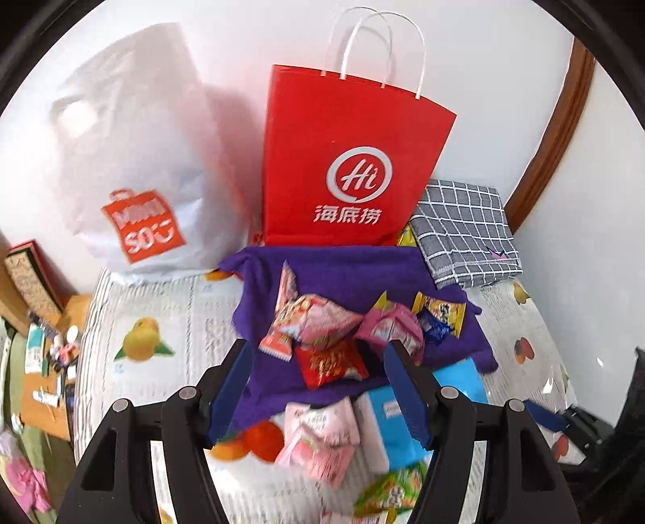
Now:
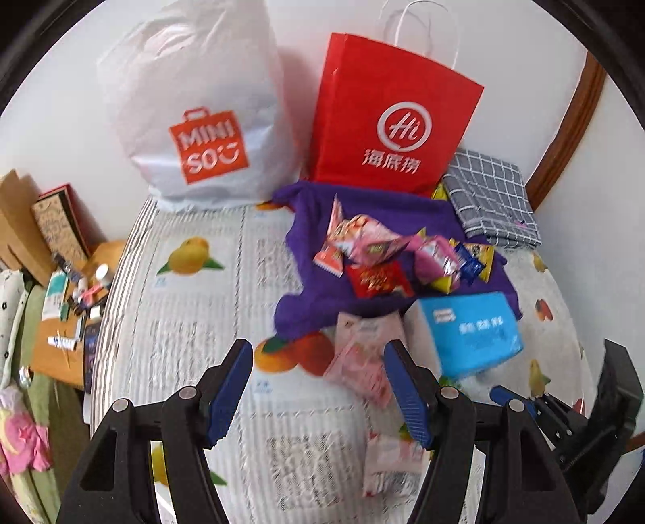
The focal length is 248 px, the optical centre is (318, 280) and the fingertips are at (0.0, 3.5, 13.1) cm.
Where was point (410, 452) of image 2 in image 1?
out of view
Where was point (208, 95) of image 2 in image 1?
[130, 173]
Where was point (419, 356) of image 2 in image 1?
[367, 449]
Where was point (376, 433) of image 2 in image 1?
[329, 511]
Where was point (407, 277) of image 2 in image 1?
[362, 356]
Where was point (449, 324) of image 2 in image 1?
[400, 415]
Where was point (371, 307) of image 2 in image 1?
[319, 397]
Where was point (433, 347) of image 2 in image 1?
[380, 442]
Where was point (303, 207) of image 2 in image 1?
[250, 281]
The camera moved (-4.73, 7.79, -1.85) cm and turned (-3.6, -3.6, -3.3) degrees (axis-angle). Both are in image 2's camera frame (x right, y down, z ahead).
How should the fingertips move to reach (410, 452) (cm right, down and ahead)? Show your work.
Match in image 1: out of view, so can't triangulate
Depth ~ 17.9 cm
Right of the camera ~ 8.6 cm
Down from the camera ~ 16.1 cm
Offset = (right, down, depth) - fingertips = (8.6, 16.1, 17.9) - (0.0, 3.5, 13.1) = (8.6, 12.6, 4.8) cm
Between the fingers? no
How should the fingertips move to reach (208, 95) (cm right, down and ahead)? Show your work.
Match in image 1: (130, 173)
Lens distortion: too large to triangulate
Depth ~ 19.2 cm
Right of the camera ~ -11.9 cm
Down from the camera ~ -20.0 cm
Offset = (right, down, depth) - fingertips = (-11.9, -20.0, 19.2) - (0.0, 3.5, 13.1) = (-11.9, -23.5, 6.1) cm
Between the fingers? no
